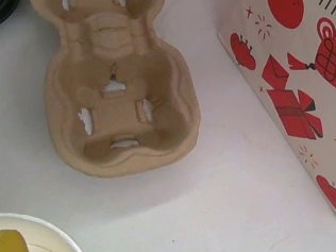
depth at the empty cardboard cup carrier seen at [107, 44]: 0.315 meters
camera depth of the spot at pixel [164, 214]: 0.334 meters
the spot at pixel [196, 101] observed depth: 0.315 meters
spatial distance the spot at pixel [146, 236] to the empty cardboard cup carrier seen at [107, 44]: 0.147 meters
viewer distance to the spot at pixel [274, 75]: 0.336 meters
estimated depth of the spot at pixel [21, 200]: 0.318 meters
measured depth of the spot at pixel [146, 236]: 0.327 meters
